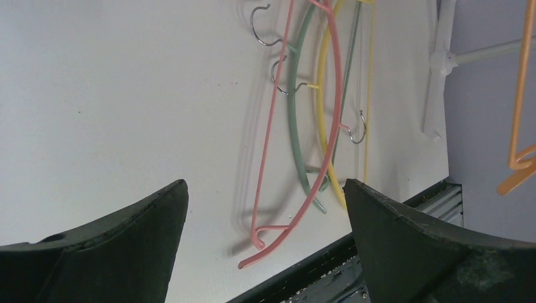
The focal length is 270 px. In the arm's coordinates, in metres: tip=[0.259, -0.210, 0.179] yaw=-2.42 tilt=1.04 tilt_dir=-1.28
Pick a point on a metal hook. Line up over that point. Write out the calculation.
Metal hook: at (304, 83)
Where the gripper would land: (174, 171)
Gap right in the picture ≈ 0.177 m
Gap up in the picture ≈ 0.120 m
Picture right, in the arm's axes = (cos(yaw), sin(yaw)) = (cos(-2.42), sin(-2.42)) = (-0.751, -0.661)
Picture up, in the arm's axes = (-sin(yaw), cos(yaw)) = (0.661, -0.751)
Move = gap right × picture right + gap up × picture up = 0.177 × (-0.751, -0.661) + 0.120 × (0.661, -0.751) = (-0.054, -0.207) m
Goal = tip + move = (0.259, -0.210) + (-0.054, -0.207) = (0.205, -0.417) m
Length of the move = √((-0.054)² + (-0.207)²) = 0.214 m
Lined up already (within 0.02 m)? 0.214 ≥ 0.02, so no
